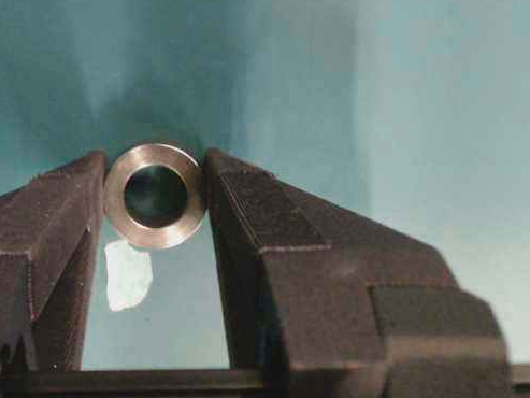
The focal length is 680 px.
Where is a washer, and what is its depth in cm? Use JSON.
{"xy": [155, 197], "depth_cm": 16.7}
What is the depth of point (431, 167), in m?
0.15
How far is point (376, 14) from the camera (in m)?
0.15
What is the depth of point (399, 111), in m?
0.15
